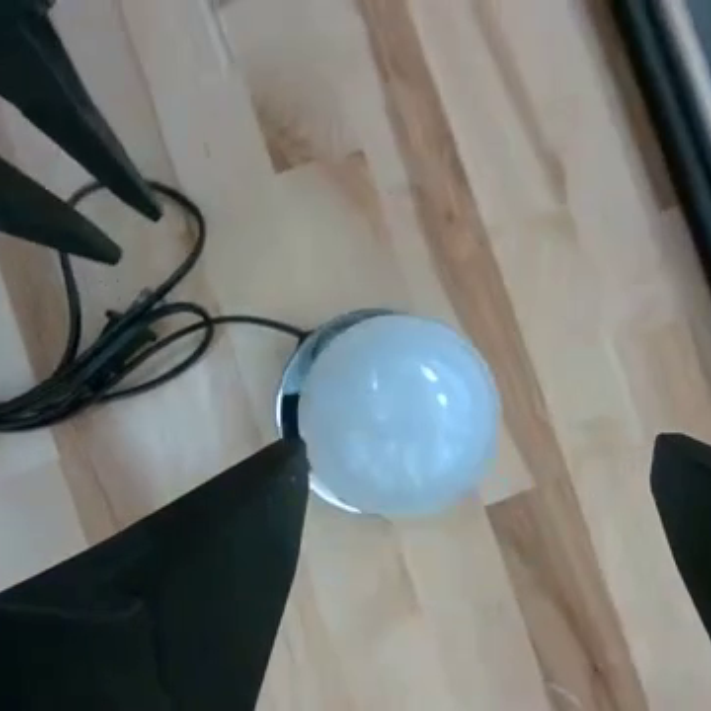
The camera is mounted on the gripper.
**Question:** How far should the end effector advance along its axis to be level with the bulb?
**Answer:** roughly 2.4 in

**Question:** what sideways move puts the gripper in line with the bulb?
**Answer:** 0.8 in to the left

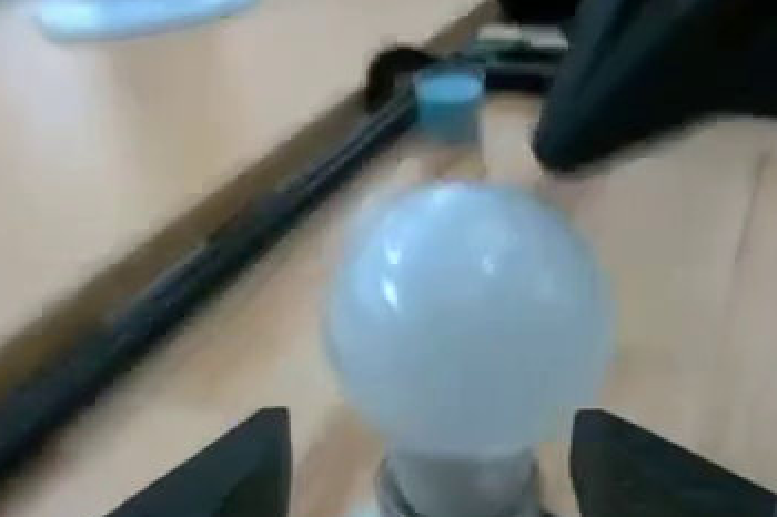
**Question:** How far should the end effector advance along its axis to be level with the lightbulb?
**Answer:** roughly 0.9 in

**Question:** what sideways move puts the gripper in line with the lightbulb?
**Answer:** 0.3 in to the right

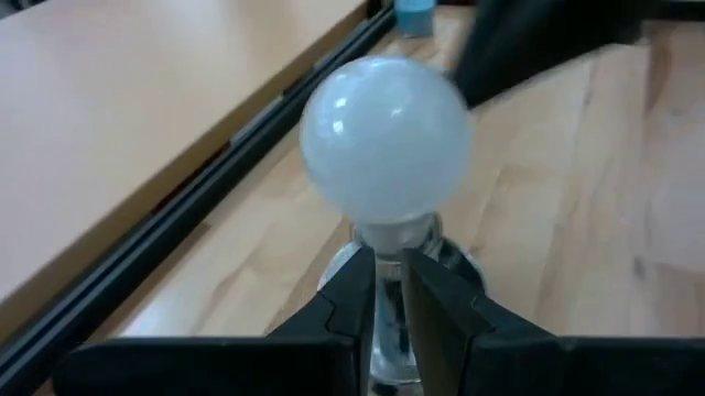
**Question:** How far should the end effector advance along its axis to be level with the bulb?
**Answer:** roughly 0.3 in

